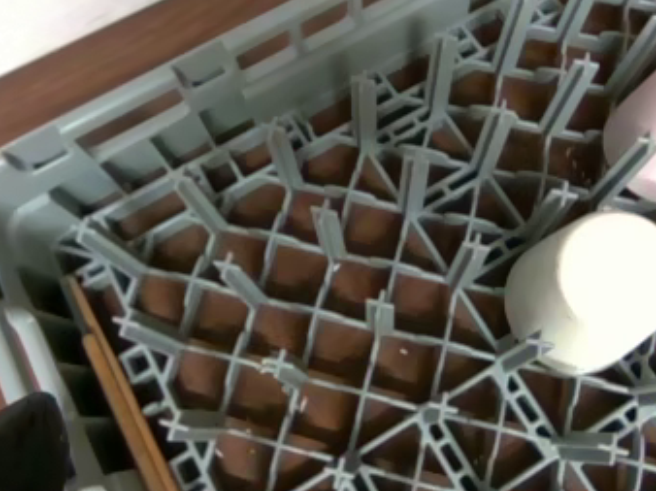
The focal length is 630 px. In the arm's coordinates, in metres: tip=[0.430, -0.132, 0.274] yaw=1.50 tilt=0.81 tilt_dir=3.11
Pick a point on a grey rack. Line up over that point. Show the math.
Grey rack: pixel (290, 198)
Spot straight below the gripper: (383, 459)
Offset right in the image ≈ -0.059 m
Offset up in the image ≈ 0.151 m
Image right, in the arm's axes = (cos(yaw), sin(yaw)) = (cos(1.50), sin(1.50)) = (0.071, 0.997)
Image up, in the arm's axes = (-sin(yaw), cos(yaw)) = (-0.997, 0.071)
Move = offset right × image right + offset up × image up = -0.059 × (0.071, 0.997) + 0.151 × (-0.997, 0.071) = (-0.155, -0.048) m
New position = tip + move = (0.430, -0.132) + (-0.155, -0.048) = (0.275, -0.180) m
Length of the move = √((-0.155)² + (-0.048)²) = 0.162 m
Lined up before the move (within 0.02 m)? 0.162 ≥ 0.02, so no
